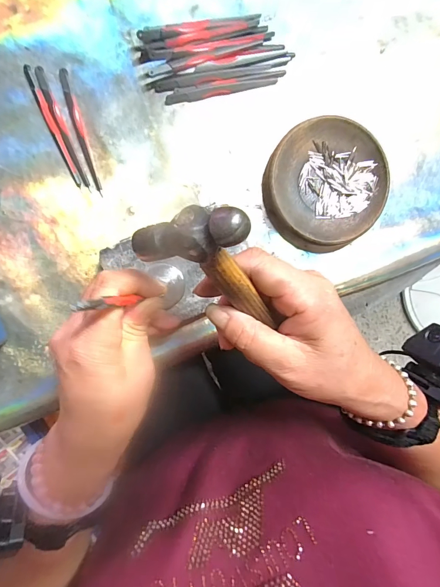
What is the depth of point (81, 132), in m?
0.29
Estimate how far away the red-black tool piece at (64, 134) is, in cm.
28.8
